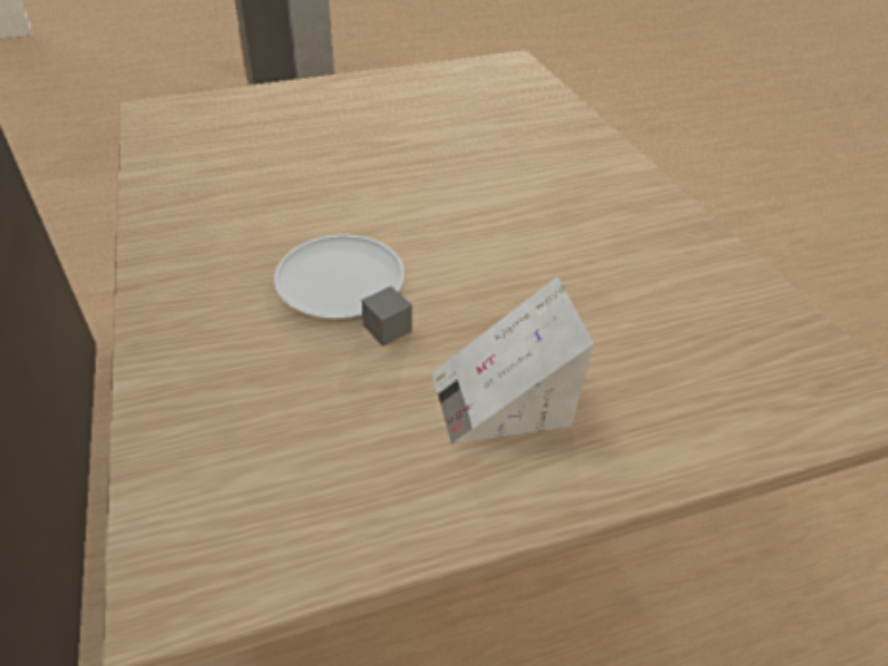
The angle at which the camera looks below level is 45 deg.
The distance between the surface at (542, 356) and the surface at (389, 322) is 195 millimeters.
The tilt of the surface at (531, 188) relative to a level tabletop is 0 deg.
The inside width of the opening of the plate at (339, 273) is 161 millimeters.
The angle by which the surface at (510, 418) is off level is 90 deg.
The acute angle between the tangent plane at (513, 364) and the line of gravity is 46 deg.
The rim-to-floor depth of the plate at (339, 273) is 10 millimeters.
